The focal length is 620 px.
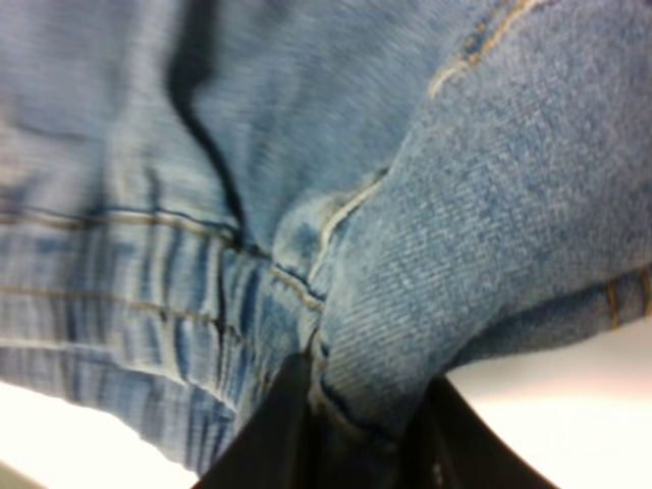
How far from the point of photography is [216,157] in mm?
186

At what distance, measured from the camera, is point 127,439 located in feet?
0.669

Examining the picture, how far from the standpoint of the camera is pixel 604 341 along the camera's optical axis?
16.9 cm

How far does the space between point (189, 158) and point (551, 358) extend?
11.8 centimetres

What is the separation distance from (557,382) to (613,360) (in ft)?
0.052

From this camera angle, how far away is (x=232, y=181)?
0.609 ft

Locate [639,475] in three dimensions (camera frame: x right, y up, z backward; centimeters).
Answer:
(8.5, -6.2, -16.8)

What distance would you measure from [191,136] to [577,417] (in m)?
0.136

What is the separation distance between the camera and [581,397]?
0.171 m

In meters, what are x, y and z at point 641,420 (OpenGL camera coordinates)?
(0.085, -0.047, -0.168)

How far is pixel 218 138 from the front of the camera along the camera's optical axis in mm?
184

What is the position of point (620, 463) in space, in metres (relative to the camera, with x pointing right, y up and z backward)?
(0.080, -0.059, -0.169)

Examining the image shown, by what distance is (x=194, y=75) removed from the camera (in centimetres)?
18.2

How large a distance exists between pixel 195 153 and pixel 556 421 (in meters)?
0.128

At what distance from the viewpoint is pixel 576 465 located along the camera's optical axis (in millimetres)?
172

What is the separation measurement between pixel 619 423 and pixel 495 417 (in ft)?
0.106

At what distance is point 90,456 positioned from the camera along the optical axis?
0.208 m
